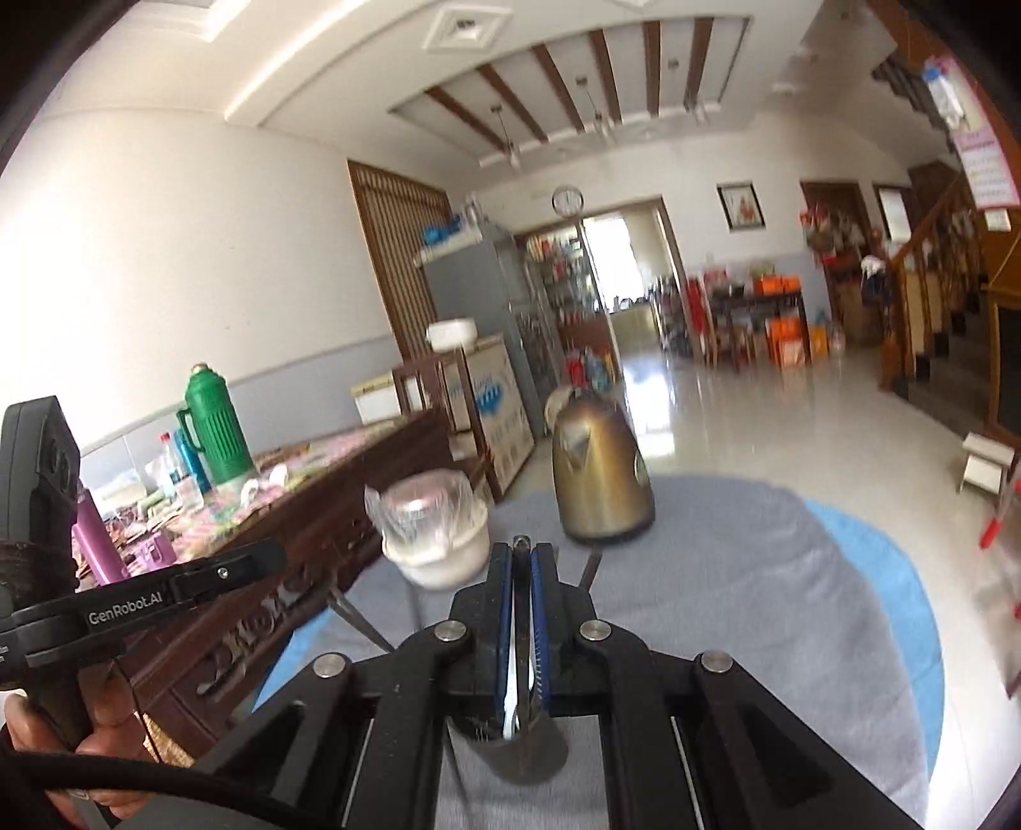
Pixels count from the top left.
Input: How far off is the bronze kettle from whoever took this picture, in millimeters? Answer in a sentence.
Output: The bronze kettle sits 546mm from the camera.
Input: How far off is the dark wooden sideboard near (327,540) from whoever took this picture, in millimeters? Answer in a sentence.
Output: The dark wooden sideboard near (327,540) sits 652mm from the camera.
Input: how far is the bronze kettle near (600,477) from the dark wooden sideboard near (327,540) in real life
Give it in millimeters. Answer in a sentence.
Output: In the real scene, the dark wooden sideboard near (327,540) and the bronze kettle near (600,477) are separated by 495mm, point to point.
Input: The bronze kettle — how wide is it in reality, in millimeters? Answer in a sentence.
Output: The estimated width of the bronze kettle is 134mm.
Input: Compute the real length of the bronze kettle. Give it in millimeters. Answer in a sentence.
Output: Measured along its longest side, the bronze kettle is about 229mm.
